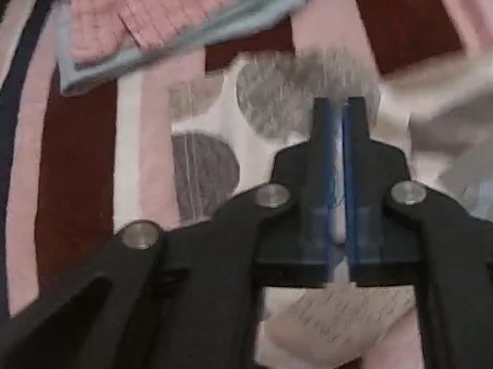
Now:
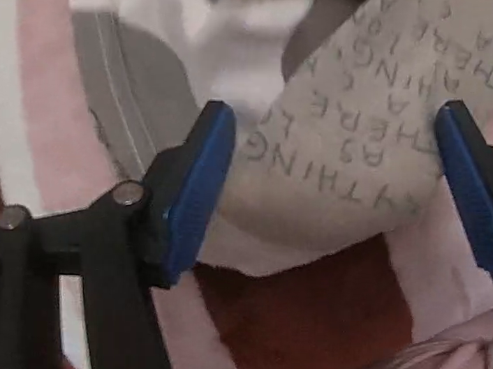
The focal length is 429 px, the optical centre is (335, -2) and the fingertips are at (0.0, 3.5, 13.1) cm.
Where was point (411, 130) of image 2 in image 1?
[372, 312]
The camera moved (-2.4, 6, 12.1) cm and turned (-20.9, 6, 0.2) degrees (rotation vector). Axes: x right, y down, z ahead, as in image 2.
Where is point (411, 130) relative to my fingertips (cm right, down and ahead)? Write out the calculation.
In image 1: (372, 312)
Lens distortion: too large to triangulate
Depth by eye ≈ 11.2 cm
Right of the camera ≈ 2.1 cm
Down from the camera ≈ 3.6 cm
Offset = (right, down, depth) - fingertips = (2.1, 3.6, 11.2) - (0.0, 3.5, 13.1) = (2.1, 0.1, -1.9) cm
Between the fingers? maybe
